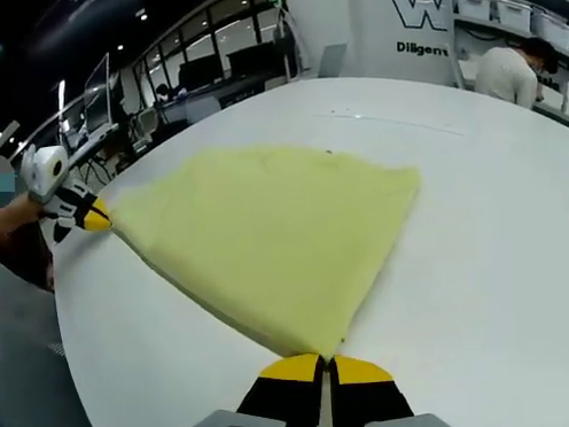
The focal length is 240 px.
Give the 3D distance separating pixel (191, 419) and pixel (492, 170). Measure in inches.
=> They're about 16.9 inches apart.
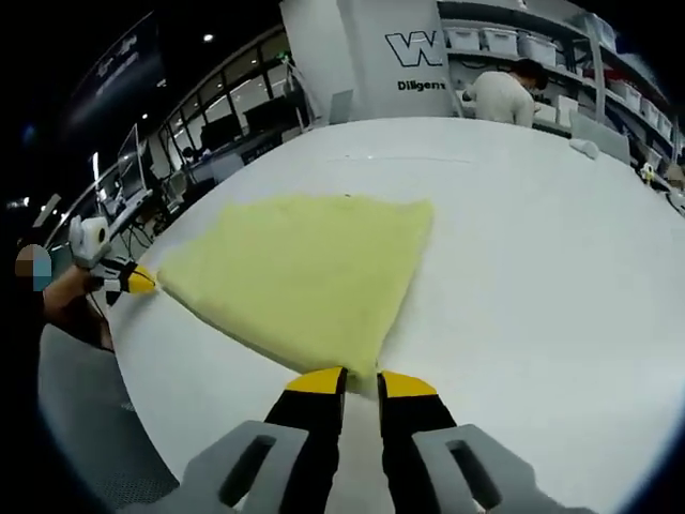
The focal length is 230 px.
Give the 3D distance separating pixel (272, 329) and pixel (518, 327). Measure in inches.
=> They're about 7.0 inches apart.
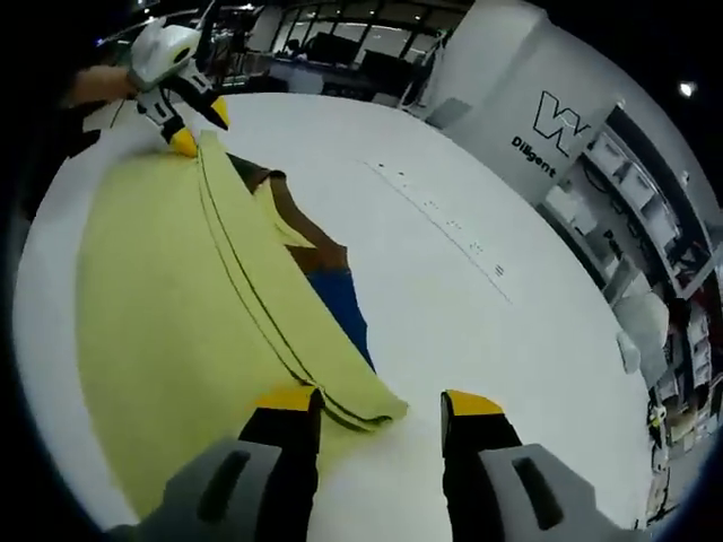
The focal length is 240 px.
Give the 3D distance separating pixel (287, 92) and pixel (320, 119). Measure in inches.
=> They're about 78.1 inches apart.
